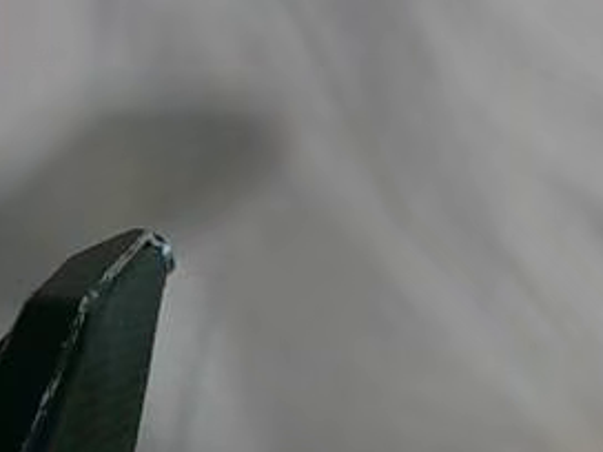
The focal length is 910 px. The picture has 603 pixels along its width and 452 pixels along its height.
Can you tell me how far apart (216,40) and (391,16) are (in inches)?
1.23

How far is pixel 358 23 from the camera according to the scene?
0.518ft

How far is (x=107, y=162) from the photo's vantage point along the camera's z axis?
0.591 feet

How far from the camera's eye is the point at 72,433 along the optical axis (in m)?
0.082

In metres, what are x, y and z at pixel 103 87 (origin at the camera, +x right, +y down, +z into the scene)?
(-0.037, -0.026, 0.170)

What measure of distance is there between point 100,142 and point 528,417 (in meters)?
0.104

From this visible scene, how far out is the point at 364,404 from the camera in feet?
0.602

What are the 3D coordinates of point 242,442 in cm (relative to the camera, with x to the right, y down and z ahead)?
(-1.2, 4.3, 18.6)

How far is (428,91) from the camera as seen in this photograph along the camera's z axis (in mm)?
167

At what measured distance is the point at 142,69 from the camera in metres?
0.166

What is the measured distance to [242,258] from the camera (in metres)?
0.181

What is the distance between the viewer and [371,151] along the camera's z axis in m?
0.177

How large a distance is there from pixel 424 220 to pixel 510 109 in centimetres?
2.9

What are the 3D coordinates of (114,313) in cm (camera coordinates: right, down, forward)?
(-1.9, 0.9, 9.4)

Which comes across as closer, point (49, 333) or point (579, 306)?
point (49, 333)

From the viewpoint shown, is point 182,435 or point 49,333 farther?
point 182,435

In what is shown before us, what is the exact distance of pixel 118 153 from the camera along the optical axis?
0.590 ft

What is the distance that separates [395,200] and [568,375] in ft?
0.175

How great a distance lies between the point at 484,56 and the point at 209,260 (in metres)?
0.067

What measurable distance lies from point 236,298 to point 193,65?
0.047 m

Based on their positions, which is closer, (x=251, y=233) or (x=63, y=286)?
(x=63, y=286)
